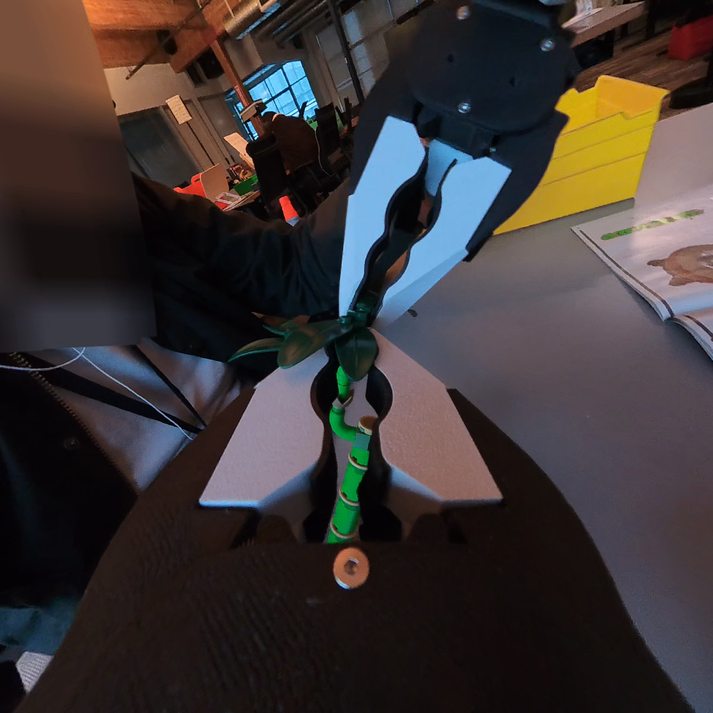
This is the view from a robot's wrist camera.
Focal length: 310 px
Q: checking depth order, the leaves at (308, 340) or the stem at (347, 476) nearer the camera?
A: the leaves
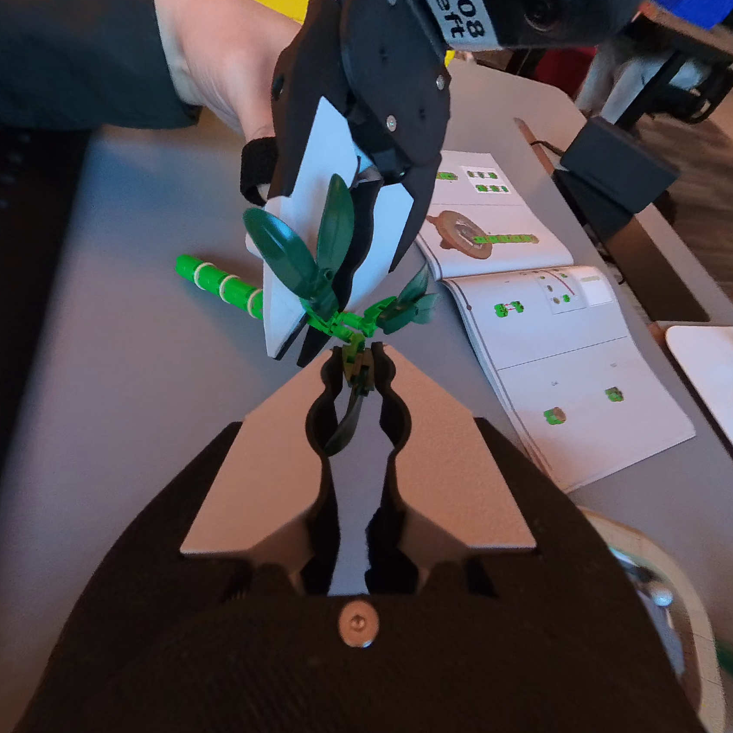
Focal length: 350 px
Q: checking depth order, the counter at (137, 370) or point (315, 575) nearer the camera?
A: point (315, 575)
